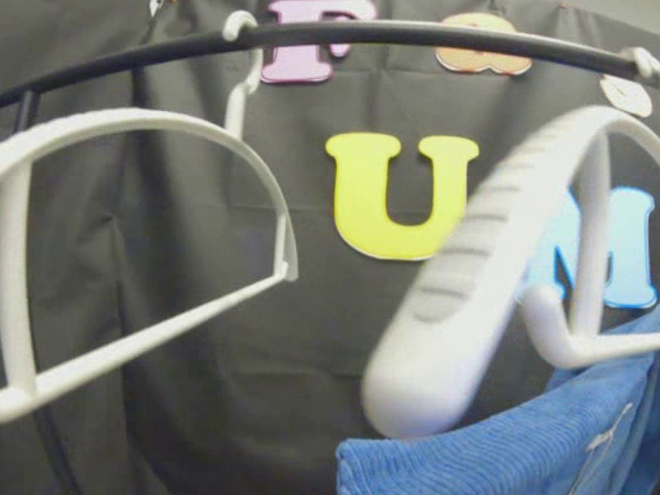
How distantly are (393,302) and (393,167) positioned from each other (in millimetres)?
332

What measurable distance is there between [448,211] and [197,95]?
2.184 feet

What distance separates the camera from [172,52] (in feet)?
0.744

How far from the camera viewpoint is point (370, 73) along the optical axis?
87.3cm

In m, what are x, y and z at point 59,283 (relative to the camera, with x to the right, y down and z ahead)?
(-0.566, 0.068, 0.716)

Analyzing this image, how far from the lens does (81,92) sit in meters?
0.756

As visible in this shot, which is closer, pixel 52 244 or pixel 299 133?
pixel 52 244

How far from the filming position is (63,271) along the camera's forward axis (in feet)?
2.383

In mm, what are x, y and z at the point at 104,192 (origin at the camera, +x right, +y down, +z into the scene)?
(-521, -161, 839)

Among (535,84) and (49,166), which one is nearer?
(49,166)

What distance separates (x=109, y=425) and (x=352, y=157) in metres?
0.912

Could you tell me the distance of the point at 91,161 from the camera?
0.804 metres

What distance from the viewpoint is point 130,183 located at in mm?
876

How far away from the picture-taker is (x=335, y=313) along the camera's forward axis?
0.842 meters

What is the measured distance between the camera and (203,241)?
2.855 ft

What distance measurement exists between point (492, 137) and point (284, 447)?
37.08 inches

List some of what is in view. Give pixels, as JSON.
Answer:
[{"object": "hanger", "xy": [484, 264]}, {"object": "blue clothes", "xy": [458, 473]}]
